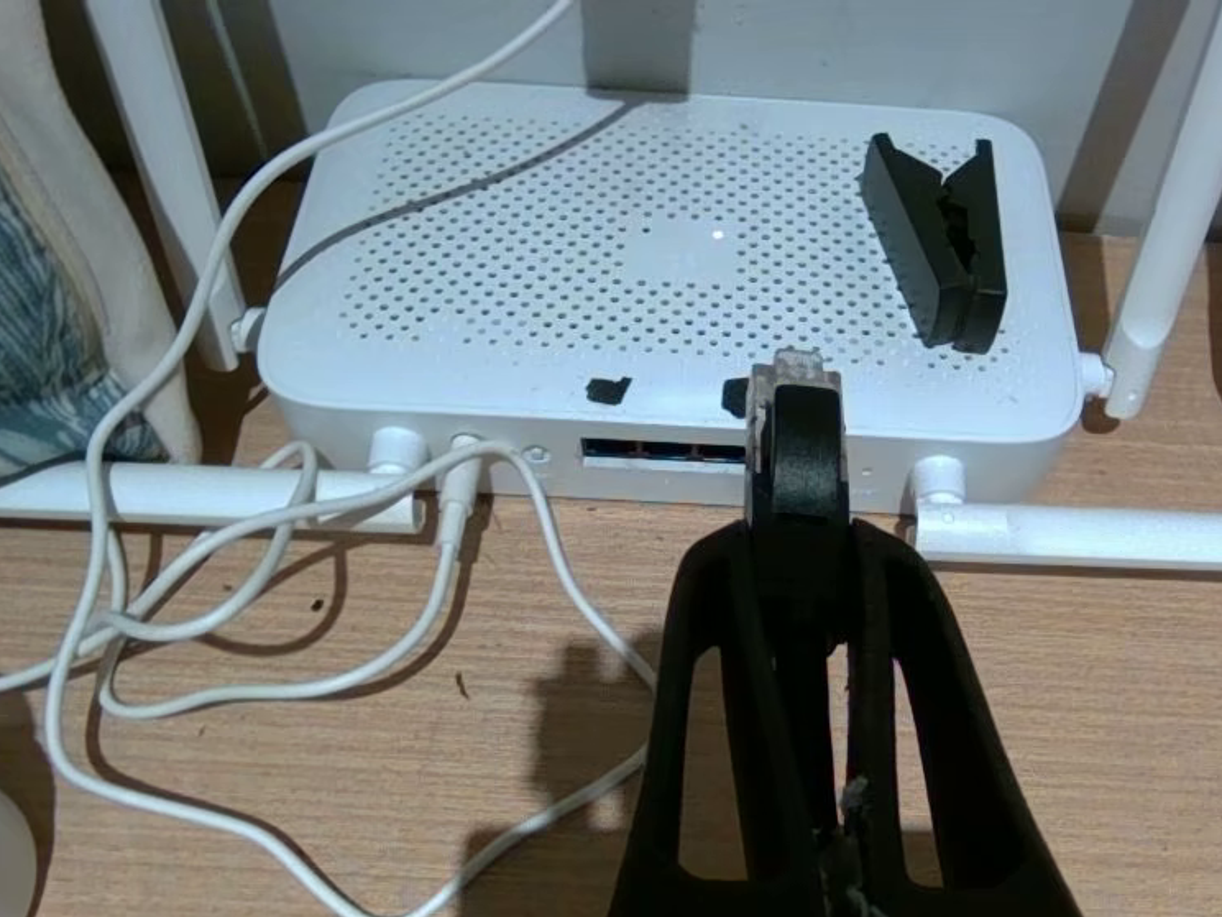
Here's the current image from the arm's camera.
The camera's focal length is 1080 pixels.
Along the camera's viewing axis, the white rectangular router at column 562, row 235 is 0.27 m out.
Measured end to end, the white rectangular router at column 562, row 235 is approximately 0.20 m.
